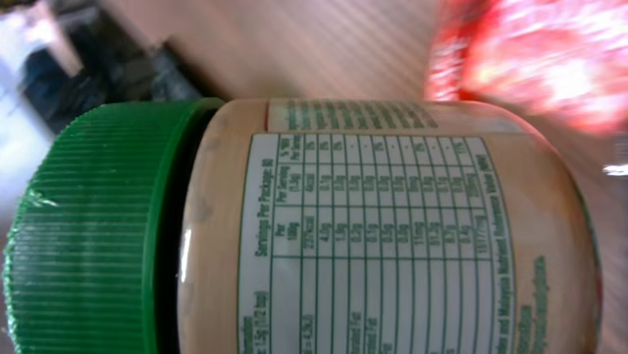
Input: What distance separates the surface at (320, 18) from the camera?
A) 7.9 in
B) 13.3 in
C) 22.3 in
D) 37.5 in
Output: A)
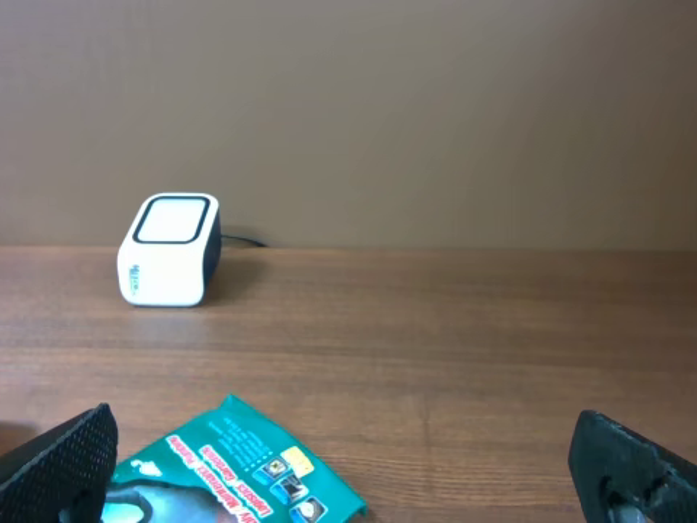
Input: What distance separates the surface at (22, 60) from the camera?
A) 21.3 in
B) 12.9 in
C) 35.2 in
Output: A)
